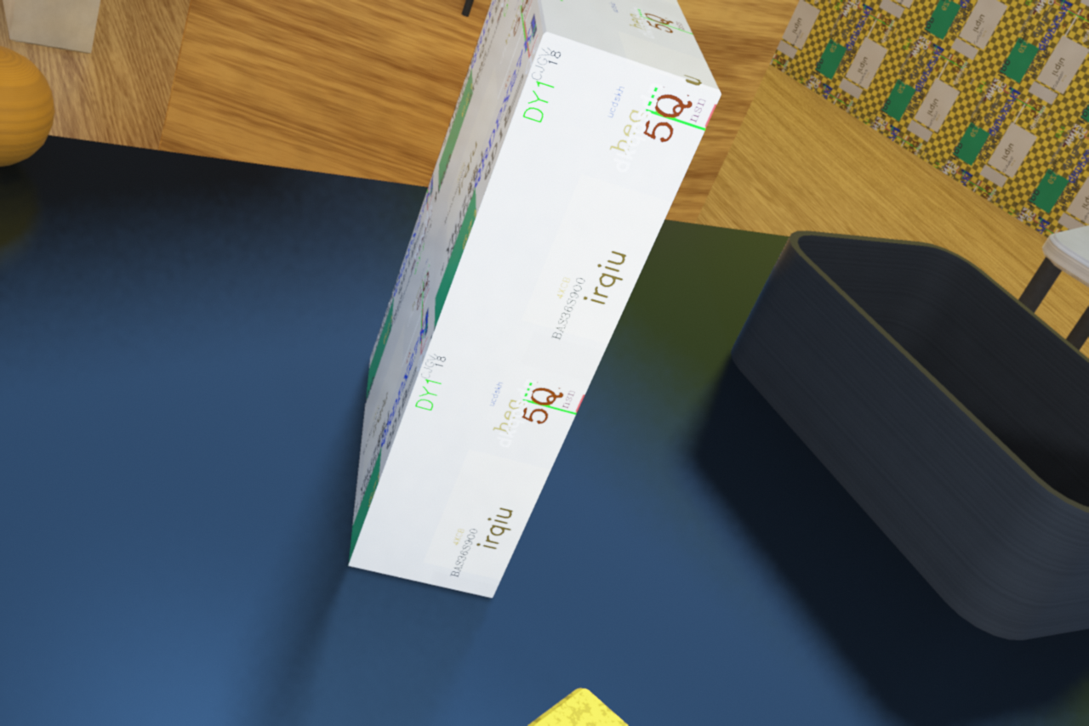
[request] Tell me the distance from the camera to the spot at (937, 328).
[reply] That's 798 mm.
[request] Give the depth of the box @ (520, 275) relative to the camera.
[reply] I'd estimate 418 mm.
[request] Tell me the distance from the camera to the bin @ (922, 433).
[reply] The depth is 620 mm.
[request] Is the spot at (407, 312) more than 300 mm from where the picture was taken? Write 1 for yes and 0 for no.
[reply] 1
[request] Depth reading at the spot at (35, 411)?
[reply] Looks like 493 mm.
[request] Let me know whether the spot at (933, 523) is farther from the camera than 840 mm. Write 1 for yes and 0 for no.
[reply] 0
